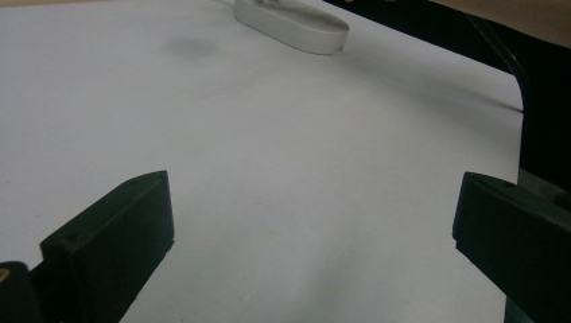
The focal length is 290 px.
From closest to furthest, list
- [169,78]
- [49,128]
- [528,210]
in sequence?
[528,210] < [49,128] < [169,78]

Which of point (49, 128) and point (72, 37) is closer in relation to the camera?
point (49, 128)

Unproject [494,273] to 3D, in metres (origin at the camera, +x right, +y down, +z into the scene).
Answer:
(0.056, 0.030, 0.077)

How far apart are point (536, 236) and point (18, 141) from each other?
0.851 feet

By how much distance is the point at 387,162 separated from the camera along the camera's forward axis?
248mm

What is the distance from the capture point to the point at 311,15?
1.335 ft

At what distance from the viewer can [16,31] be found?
283 mm

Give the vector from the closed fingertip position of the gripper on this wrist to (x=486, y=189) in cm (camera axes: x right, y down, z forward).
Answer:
(4.5, 0.0, -3.5)

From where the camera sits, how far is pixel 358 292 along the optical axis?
0.515 feet

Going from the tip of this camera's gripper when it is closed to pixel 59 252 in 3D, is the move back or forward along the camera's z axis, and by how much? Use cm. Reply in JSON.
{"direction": "back", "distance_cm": 6.1}

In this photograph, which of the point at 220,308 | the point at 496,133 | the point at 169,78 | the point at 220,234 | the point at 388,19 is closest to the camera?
the point at 220,308

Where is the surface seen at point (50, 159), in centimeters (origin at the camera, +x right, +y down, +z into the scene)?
(-14.7, -0.1, 18.1)

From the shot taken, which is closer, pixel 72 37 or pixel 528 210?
pixel 528 210

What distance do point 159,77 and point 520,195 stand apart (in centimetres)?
28.1

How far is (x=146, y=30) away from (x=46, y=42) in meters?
0.099

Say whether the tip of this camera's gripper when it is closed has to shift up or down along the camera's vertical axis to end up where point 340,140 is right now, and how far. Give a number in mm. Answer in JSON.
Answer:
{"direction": "up", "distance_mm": 26}

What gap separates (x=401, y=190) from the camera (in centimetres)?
22.5

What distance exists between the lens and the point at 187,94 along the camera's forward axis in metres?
0.261

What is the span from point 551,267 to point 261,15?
1.335 ft

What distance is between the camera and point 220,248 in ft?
0.525

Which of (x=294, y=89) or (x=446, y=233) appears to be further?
(x=294, y=89)

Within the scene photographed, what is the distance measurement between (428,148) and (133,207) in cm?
27.0

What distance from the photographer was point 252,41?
380mm

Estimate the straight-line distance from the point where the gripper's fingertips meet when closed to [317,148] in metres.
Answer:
0.131

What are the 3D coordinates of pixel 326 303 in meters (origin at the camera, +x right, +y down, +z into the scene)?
(0.021, 0.073, 0.149)

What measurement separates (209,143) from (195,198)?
54mm

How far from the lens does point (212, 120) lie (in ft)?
0.792
